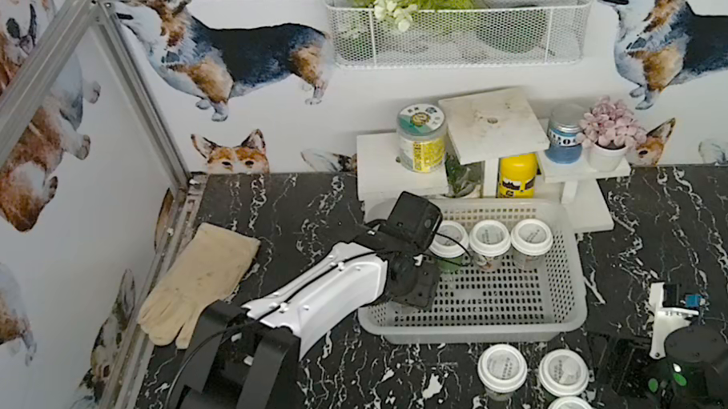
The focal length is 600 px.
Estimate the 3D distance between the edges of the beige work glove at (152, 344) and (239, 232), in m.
0.247
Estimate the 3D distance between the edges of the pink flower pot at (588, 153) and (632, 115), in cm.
9.0
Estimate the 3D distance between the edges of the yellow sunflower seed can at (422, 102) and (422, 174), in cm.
11.8
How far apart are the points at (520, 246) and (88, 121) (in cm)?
72.3
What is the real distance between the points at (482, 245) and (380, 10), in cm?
41.2
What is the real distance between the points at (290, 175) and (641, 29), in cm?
73.6
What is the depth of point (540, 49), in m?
0.924
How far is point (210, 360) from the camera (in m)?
0.512
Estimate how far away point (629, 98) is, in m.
1.148
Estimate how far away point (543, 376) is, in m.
0.874
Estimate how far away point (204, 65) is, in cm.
107.6
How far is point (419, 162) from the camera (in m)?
0.998
